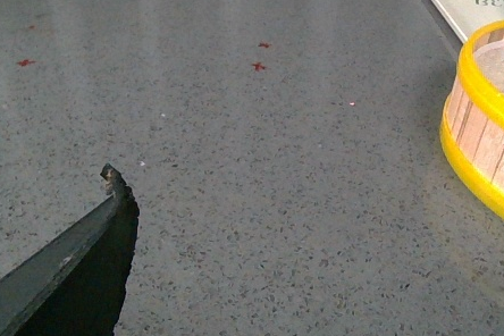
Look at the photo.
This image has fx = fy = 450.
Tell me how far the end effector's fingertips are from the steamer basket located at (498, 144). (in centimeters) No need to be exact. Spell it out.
twenty centimetres

